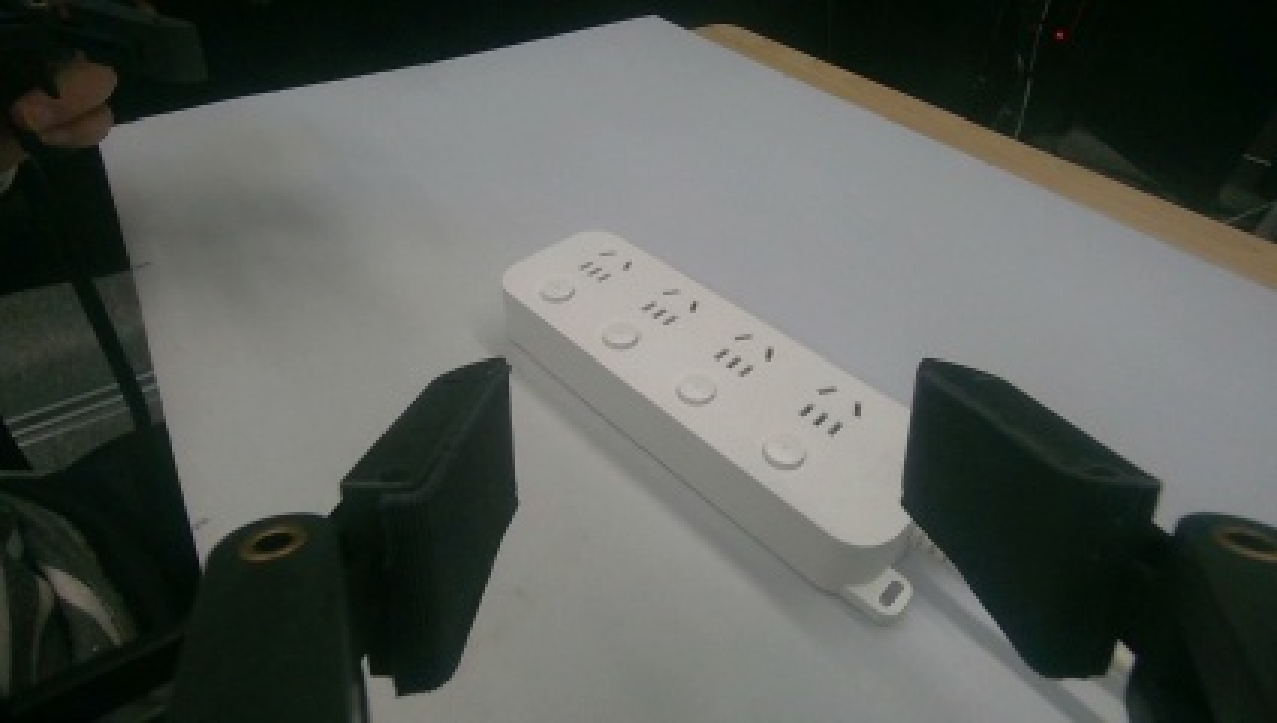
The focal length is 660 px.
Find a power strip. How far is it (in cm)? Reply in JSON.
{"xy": [760, 423], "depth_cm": 23.9}
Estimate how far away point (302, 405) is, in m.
0.282
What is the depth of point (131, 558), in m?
0.282
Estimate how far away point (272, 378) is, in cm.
29.3
